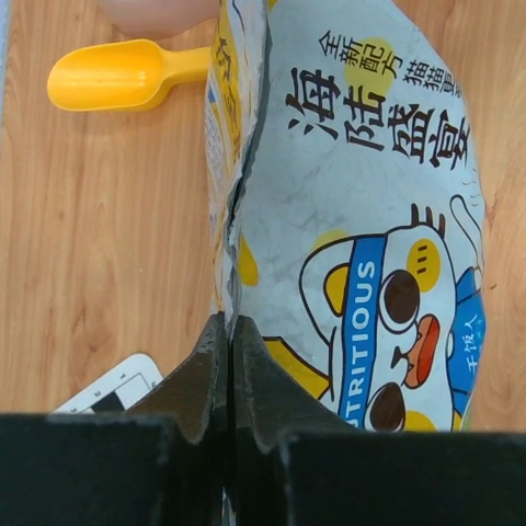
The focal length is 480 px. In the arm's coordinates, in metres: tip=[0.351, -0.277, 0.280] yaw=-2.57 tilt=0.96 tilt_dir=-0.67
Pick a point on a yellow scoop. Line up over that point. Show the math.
Yellow scoop: pixel (119, 76)
Spot straight below the gripper: (365, 289)
Offset right in the picture: about -0.205 m
Offset up in the picture: about 0.184 m
Picture right, in the arm's axes = (cos(yaw), sin(yaw)) = (cos(-2.57), sin(-2.57)) = (-0.841, -0.541)
Picture up, in the arm's axes = (-sin(yaw), cos(yaw)) = (0.541, -0.841)
Move = offset right * picture right + offset up * picture up = -0.205 * (-0.841, -0.541) + 0.184 * (0.541, -0.841) = (0.272, -0.044) m
New position = tip + move = (0.351, -0.277) + (0.272, -0.044) = (0.623, -0.321) m
Length of the move = sqrt(0.272^2 + (-0.044)^2) = 0.276 m
Lined up already (within 0.02 m)? 0.276 >= 0.02, so no
